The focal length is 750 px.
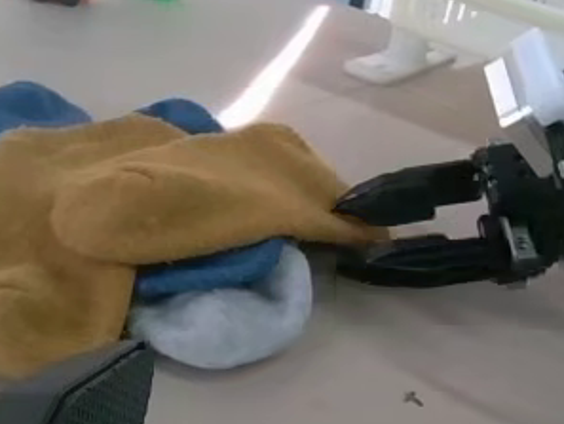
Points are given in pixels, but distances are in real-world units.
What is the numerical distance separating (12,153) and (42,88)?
0.133m

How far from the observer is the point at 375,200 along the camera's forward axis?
1.177 feet

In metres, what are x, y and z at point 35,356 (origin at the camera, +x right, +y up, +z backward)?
(-0.086, -0.051, -0.263)

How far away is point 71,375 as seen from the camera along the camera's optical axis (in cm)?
8.4

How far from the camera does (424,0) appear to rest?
0.566 metres

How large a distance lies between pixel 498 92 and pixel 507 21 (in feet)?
0.821

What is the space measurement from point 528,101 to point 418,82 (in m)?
0.389

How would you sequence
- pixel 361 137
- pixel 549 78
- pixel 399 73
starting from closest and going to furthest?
pixel 549 78 → pixel 361 137 → pixel 399 73

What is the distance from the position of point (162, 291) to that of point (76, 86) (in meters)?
0.284

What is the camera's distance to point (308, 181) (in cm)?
37.6

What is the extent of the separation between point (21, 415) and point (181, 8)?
2.399 feet

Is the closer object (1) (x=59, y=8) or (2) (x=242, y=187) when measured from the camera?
(2) (x=242, y=187)

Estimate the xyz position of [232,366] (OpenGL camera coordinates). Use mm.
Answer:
(-19, -59, -283)

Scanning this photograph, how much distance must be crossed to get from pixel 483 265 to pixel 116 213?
160 mm

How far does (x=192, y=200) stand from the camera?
308 millimetres

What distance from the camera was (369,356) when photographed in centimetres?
30.2

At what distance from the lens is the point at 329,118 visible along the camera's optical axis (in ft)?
1.828

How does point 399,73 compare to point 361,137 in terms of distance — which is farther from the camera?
point 399,73

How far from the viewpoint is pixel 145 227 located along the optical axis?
0.986ft

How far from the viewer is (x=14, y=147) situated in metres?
0.354

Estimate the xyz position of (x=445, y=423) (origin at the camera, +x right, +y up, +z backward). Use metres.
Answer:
(0.061, -0.078, -0.269)

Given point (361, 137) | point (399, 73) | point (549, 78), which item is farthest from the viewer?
point (399, 73)
